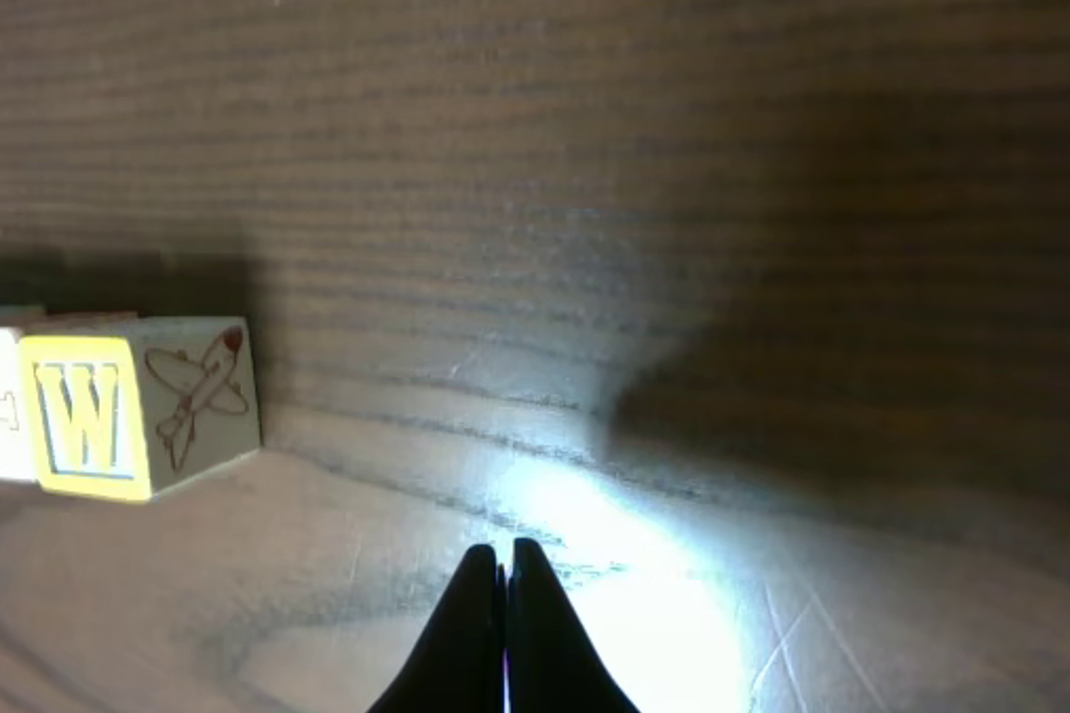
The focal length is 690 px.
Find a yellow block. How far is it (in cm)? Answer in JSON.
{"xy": [83, 401], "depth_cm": 12.2}
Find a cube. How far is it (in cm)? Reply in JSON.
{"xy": [140, 384], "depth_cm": 11.8}
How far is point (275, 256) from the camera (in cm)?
13.8
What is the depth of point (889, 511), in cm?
10.4
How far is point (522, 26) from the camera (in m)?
0.113
